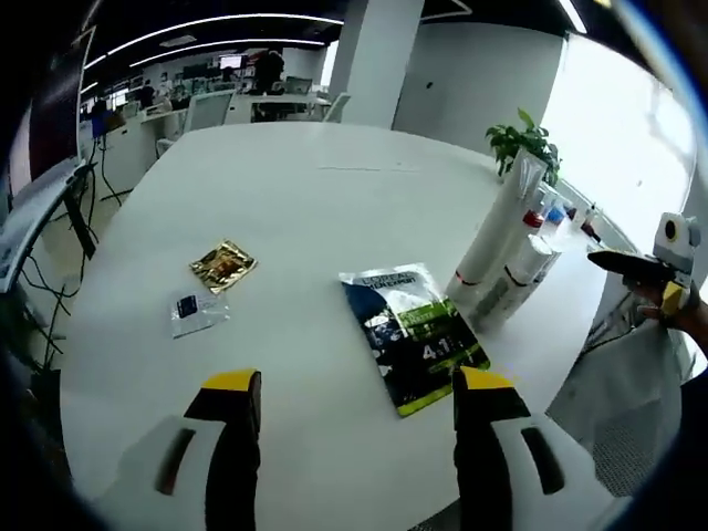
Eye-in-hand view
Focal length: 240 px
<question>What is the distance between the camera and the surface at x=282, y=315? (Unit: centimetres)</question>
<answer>21.3 cm or so.</answer>
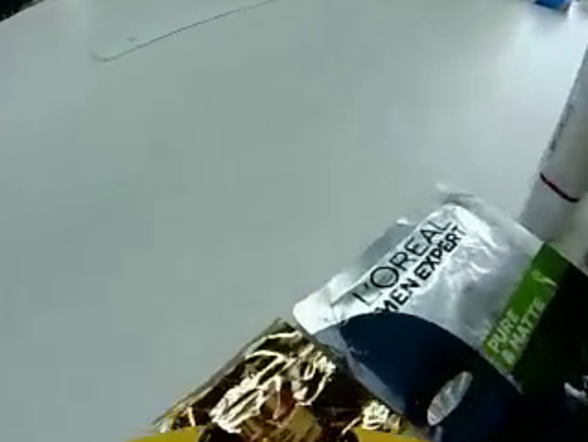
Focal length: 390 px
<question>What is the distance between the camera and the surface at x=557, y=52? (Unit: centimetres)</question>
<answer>39.9 cm or so.</answer>
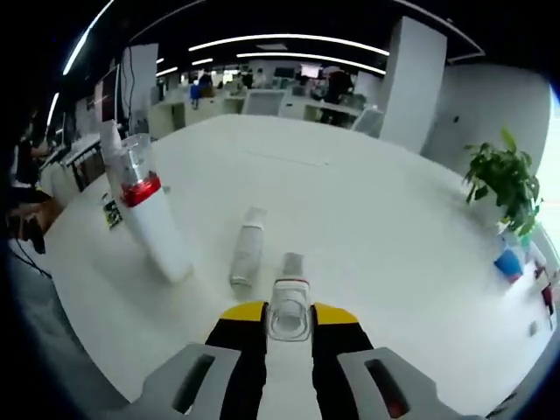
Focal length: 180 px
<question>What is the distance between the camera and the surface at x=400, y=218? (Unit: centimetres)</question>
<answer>33.5 cm or so.</answer>
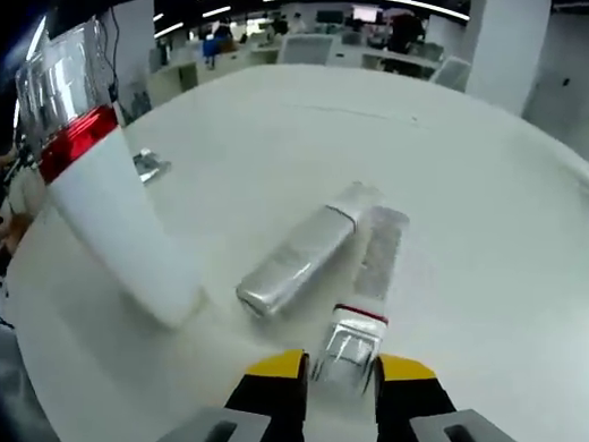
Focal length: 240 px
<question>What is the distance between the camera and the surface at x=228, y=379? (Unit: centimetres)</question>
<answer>11.0 cm or so.</answer>
